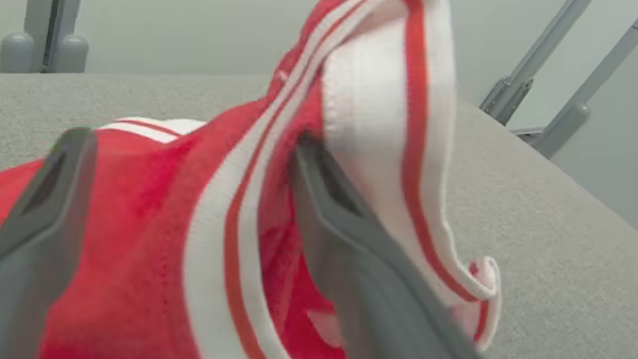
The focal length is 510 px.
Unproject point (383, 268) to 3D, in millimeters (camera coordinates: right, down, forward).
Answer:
(9, 12, 77)

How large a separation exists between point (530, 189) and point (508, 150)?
0.221ft

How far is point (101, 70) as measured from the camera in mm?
664

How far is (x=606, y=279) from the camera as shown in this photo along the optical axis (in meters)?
0.443

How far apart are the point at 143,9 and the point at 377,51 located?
61.4cm

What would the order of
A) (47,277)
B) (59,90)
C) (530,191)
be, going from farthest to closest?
(530,191) → (59,90) → (47,277)

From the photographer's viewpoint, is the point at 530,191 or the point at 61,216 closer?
the point at 61,216

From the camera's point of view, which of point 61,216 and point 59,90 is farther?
point 59,90

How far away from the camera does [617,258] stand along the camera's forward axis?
483 mm

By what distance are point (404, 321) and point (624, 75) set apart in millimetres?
1230

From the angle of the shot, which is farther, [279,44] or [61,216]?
[279,44]

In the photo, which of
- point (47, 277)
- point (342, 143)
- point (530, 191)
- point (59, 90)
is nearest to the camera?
point (47, 277)

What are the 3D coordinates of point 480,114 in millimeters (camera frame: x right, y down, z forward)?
(175, -74, 610)

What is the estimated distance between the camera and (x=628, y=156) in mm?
1148

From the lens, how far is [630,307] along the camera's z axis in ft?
1.407

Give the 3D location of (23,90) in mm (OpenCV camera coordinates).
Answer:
(-201, -59, 314)

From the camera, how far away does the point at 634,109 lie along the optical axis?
112.5cm

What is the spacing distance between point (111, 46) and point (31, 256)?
652mm

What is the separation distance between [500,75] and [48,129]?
114.9 cm

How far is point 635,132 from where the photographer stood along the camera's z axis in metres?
1.130

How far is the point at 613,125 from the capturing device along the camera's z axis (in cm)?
115.6

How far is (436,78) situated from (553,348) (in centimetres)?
29.3

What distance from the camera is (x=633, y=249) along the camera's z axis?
20.31 inches
